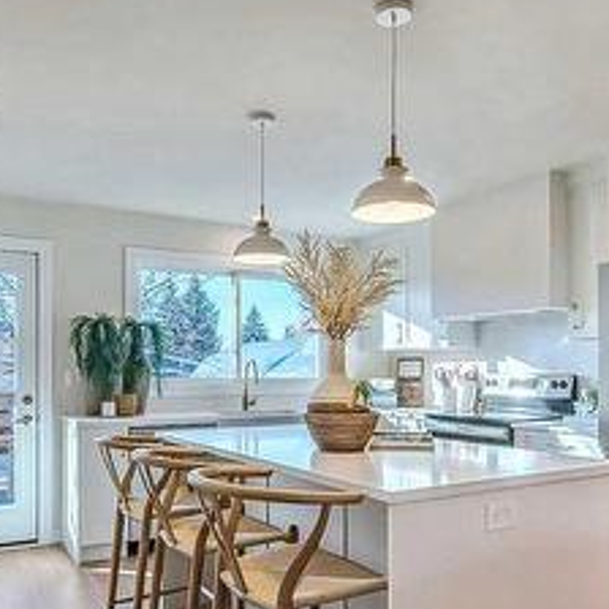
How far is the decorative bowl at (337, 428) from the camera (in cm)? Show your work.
Endpoints: (305, 423), (378, 423)
Real size ≈ 25.7 cm
Size in pixels = 378 − 305 = 73 px
Focal length ≈ 690 px
Distance = focal length × real size ÷ size in pixels = 690 × 25.7 ÷ 73 = 242.9 cm
